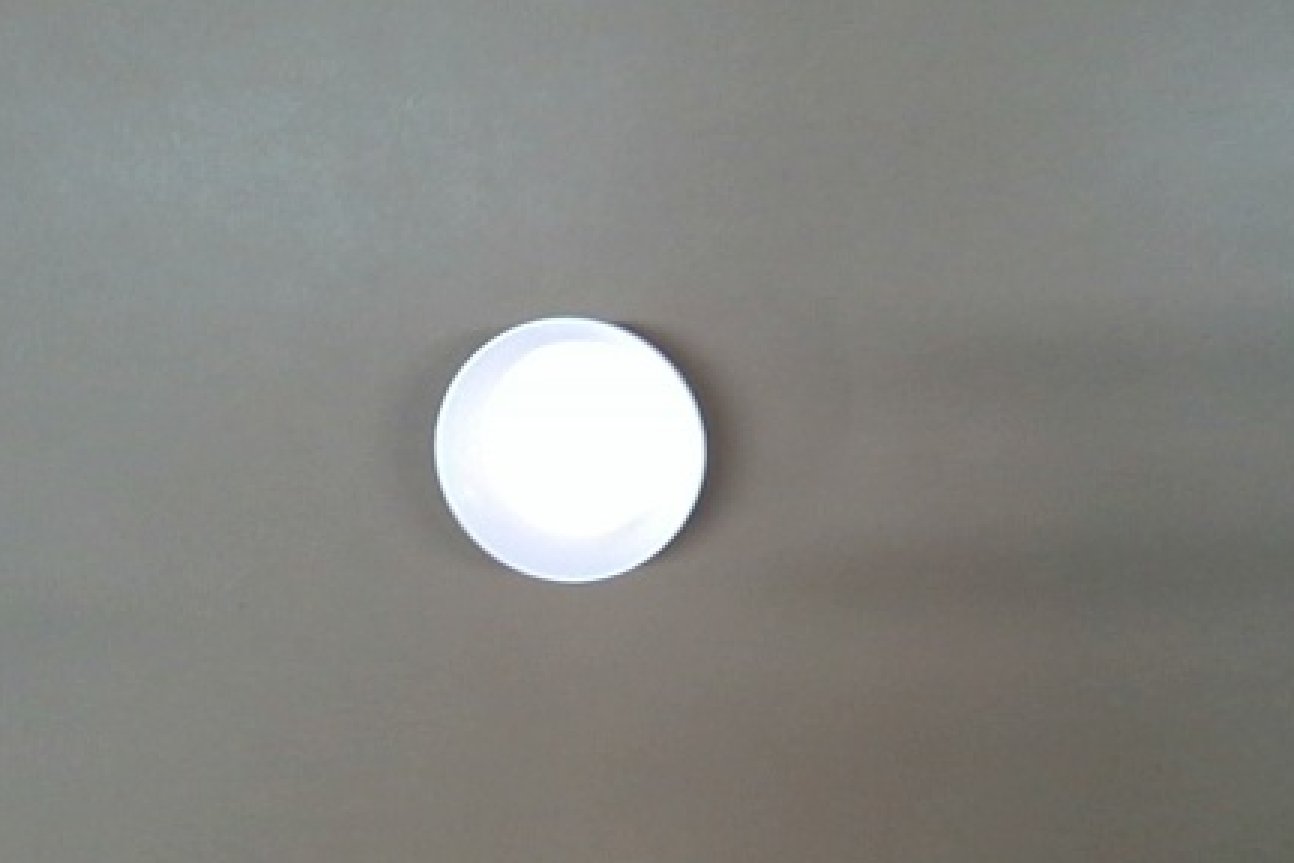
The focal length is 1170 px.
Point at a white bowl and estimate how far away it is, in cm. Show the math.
Position in the image: (570, 447)
Opposite edges: (473, 353), (666, 546)
Size in pixels = √((666 − 473)² + (546 − 353)²) = 273 px
Actual size ≈ 12.7 cm
Distance = focal length × actual size / size in pixels = 1170 × 12.7 / 273 = 54.4 cm
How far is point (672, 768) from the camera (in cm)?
60.0
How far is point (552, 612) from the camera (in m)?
0.579
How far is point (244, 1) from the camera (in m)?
0.505
